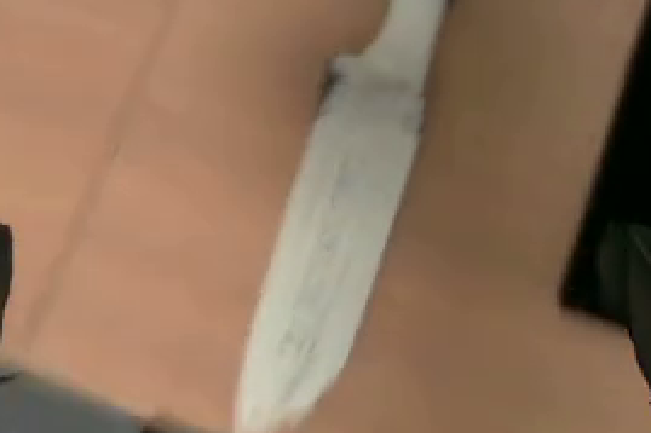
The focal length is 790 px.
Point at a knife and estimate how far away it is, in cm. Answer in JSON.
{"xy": [359, 187], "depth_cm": 31.1}
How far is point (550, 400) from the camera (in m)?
0.295
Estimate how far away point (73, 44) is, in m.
0.345
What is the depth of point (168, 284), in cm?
31.7
